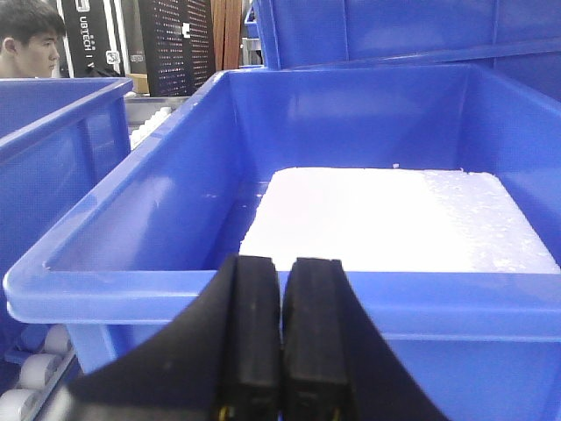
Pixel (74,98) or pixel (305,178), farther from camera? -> Pixel (74,98)
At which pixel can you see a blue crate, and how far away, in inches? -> (386,303), 6.0 inches
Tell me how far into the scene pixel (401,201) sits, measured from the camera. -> Approx. 16.6 inches
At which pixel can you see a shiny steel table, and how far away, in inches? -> I can't spot any shiny steel table.
